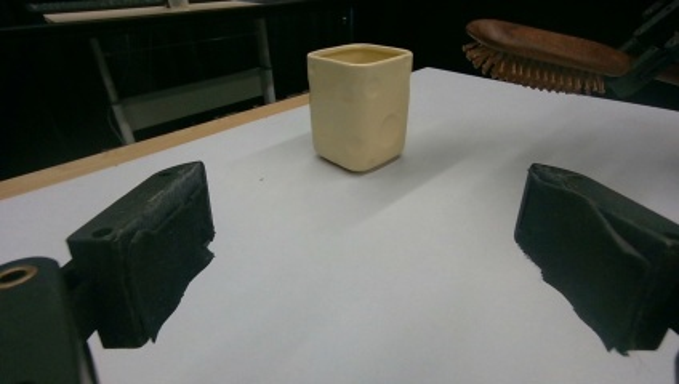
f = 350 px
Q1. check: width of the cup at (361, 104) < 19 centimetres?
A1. yes

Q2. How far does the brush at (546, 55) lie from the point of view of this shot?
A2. 28.9 centimetres

